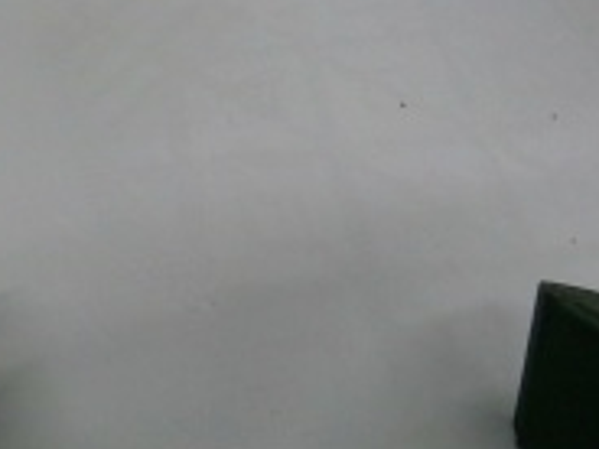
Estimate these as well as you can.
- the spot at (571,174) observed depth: 14.7 cm
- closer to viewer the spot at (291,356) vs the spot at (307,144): The spot at (291,356)
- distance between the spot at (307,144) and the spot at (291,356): 4.4 cm
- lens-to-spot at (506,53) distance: 16.2 cm
